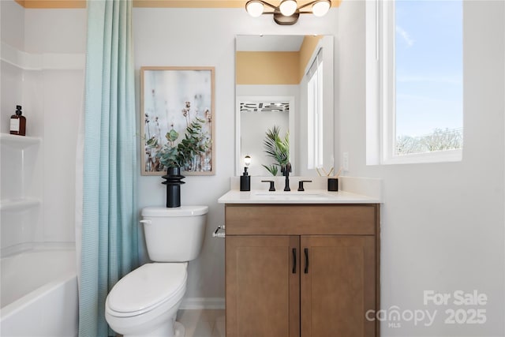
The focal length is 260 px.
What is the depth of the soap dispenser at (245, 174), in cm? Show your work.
Edges: (245, 155), (244, 191)
Real size ≈ 25.5 cm
Apparent size = √((245 − 244)² + (191 − 155)²) = 36 px
Depth = focal length × real size ÷ apparent size = 260 × 25.5 ÷ 36 = 184.2 cm
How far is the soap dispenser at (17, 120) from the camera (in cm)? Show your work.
Edges: (18, 104), (17, 135)
Real size ≈ 21.9 cm
Apparent size = √((18 − 17)² + (135 − 104)²) = 31 px
Depth = focal length × real size ÷ apparent size = 260 × 21.9 ÷ 31 = 183.7 cm
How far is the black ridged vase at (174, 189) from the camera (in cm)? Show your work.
Edges: (173, 166), (173, 208)
Real size ≈ 29.2 cm
Apparent size = 208 − 166 = 42 px
Depth = focal length × real size ÷ apparent size = 260 × 29.2 ÷ 42 = 180.8 cm
